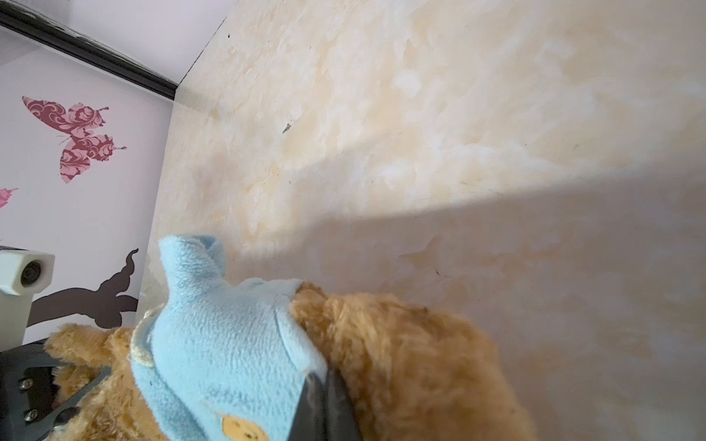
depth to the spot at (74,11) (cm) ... 55.0
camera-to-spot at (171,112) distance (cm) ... 75.3
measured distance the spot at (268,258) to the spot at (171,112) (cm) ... 70.3
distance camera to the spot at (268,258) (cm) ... 27.5
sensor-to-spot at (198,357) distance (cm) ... 10.9
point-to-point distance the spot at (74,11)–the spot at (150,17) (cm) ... 16.3
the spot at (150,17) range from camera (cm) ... 56.1
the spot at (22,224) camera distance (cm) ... 52.4
